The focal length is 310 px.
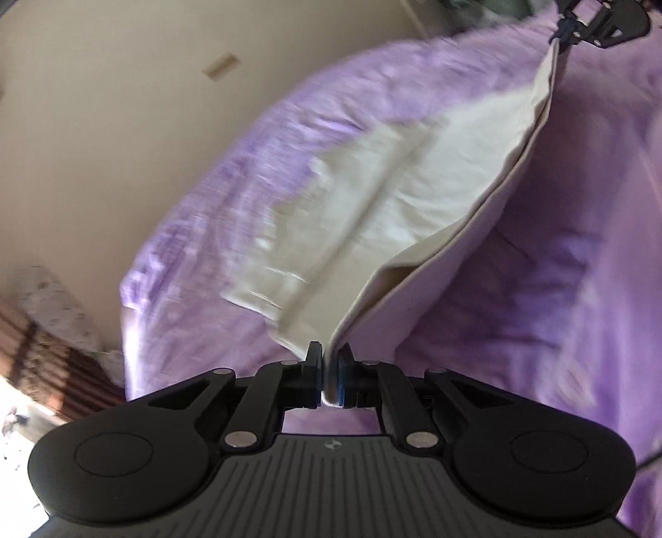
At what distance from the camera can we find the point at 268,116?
1231 millimetres

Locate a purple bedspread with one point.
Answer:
[579, 248]

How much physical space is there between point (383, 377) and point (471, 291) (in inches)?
8.81

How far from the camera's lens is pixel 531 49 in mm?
460

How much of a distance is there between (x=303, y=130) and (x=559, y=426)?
0.99 metres

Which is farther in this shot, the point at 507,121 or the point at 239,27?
the point at 239,27

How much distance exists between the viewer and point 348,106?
0.79 m

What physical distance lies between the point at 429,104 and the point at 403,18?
8.869 ft

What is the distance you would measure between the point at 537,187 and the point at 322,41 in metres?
2.40

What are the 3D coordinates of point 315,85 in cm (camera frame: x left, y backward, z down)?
(7.1, -112.0, -80.3)

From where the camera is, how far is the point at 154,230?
1.75m

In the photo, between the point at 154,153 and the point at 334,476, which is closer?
the point at 334,476

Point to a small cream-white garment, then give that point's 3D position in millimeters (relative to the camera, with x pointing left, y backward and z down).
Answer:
[372,206], at (-62, -456, -106)

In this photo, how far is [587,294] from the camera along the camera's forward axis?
0.20 m

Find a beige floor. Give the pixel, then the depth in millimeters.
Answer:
[103,103], 1296 millimeters

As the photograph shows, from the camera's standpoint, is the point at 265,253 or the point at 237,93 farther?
the point at 237,93

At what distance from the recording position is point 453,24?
2.45 metres

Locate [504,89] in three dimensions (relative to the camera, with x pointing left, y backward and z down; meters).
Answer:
(-0.273, -0.364, -0.296)

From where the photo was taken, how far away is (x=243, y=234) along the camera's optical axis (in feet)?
2.20

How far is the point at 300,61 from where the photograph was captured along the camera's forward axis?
1890mm
